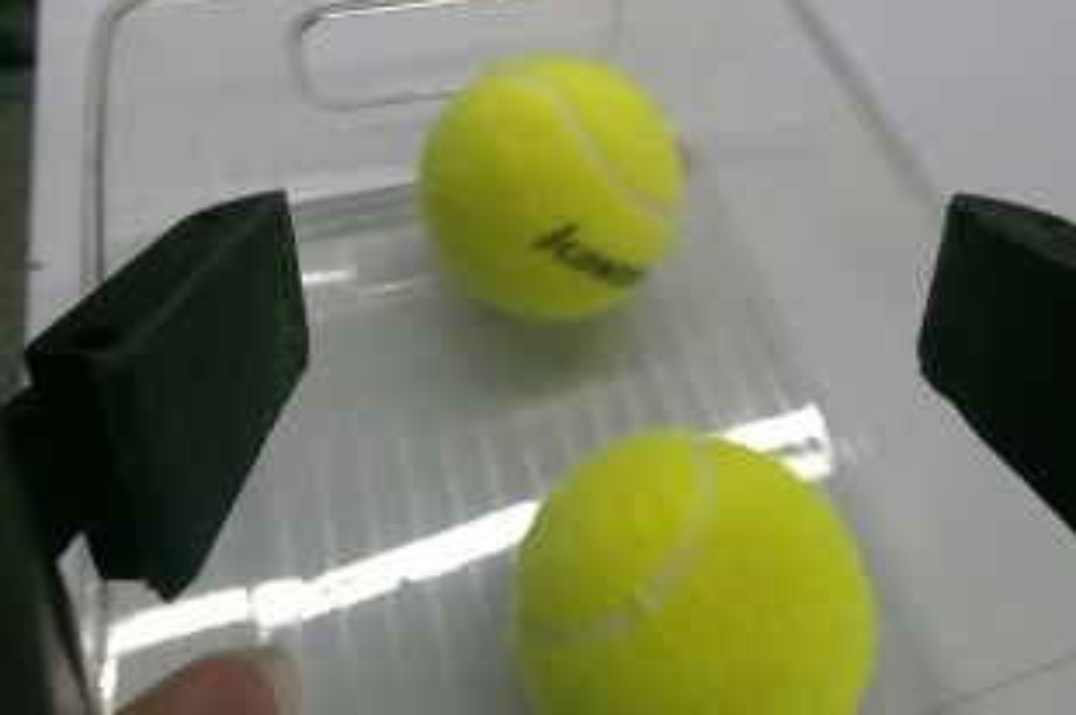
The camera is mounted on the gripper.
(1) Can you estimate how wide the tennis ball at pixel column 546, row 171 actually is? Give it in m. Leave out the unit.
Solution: 0.063
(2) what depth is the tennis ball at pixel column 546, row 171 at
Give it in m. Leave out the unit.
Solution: 0.167
